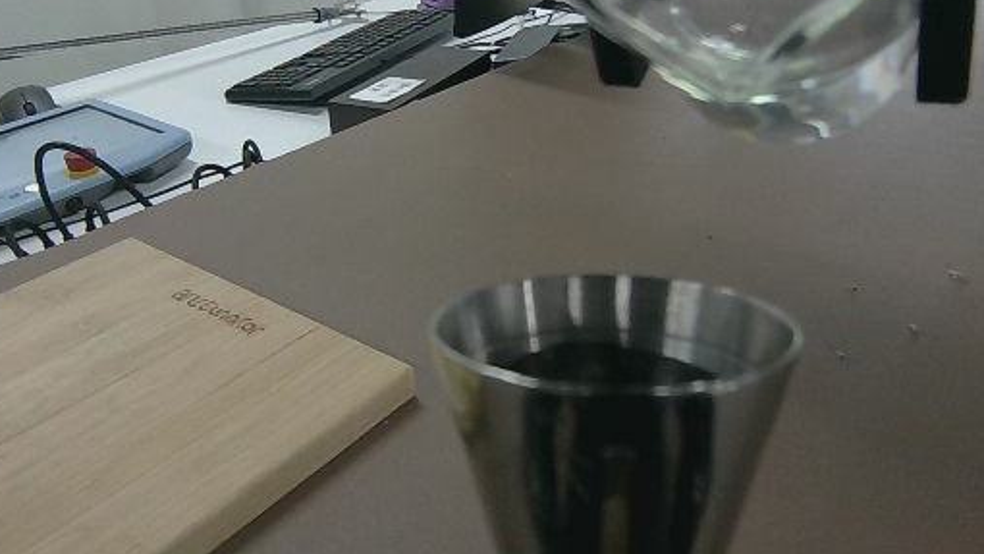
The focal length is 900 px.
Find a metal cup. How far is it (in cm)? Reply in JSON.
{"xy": [612, 435], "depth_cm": 10.3}
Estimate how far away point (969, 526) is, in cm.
34.6
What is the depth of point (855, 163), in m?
0.68
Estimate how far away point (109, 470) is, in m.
0.36
